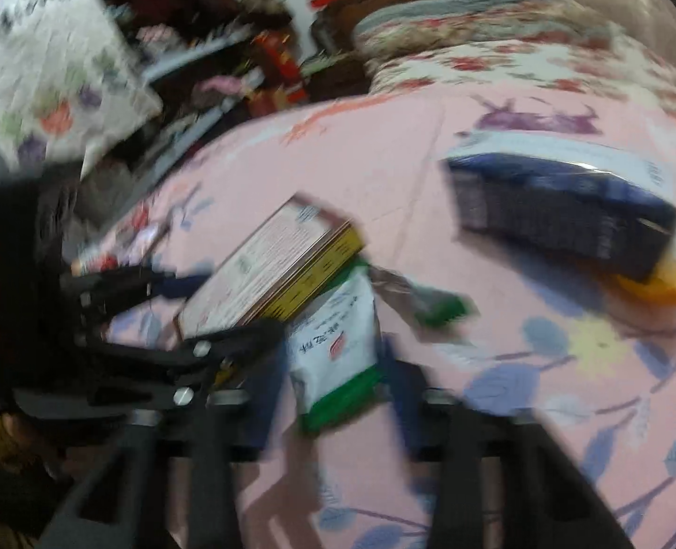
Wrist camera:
What's the distance between the spot at pixel (245,407) and the spot at pixel (97,164)?
Options: 1.005 m | 2.111 m
Answer: 1.005 m
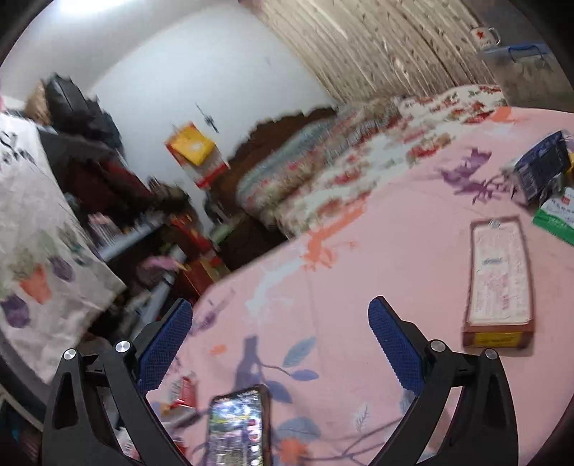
What's the distance between the spot at pixel (232,104) and the spot at pixel (183,96)?
Options: 0.953 m | 1.542 m | 0.589 m
Answer: 0.589 m
